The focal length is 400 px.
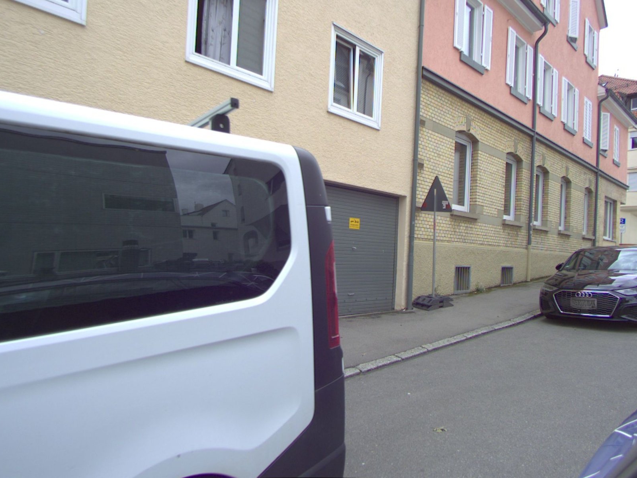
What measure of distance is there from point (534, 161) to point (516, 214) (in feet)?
5.79

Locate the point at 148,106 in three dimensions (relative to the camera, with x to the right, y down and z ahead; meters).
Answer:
(-0.54, -0.40, 1.23)

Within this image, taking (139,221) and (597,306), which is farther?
(597,306)

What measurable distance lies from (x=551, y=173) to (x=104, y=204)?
15711mm

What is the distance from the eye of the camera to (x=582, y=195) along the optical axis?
53.1ft

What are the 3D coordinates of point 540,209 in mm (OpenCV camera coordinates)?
(7847, -1012, 14154)

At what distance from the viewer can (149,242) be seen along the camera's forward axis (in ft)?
4.19

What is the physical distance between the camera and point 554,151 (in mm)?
14095

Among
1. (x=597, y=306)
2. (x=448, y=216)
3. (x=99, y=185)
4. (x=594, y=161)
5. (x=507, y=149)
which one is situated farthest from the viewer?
(x=594, y=161)

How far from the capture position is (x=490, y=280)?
11.0m

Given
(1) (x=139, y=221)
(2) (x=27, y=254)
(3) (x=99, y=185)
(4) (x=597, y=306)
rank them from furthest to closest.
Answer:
1. (4) (x=597, y=306)
2. (1) (x=139, y=221)
3. (3) (x=99, y=185)
4. (2) (x=27, y=254)

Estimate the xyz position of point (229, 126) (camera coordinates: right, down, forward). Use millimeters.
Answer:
(-367, -443, 1608)

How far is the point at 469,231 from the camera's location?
10.4 meters

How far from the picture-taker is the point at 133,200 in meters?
1.24

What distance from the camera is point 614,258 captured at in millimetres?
9614

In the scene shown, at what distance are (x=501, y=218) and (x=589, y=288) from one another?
4660 mm

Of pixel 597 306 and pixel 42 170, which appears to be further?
pixel 597 306

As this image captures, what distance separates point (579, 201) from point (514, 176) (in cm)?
545

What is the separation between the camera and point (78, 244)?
3.74 feet

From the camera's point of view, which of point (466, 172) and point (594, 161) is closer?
point (466, 172)

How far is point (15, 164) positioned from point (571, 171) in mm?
17614

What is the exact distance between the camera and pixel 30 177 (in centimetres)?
108

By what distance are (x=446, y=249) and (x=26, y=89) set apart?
9257 mm
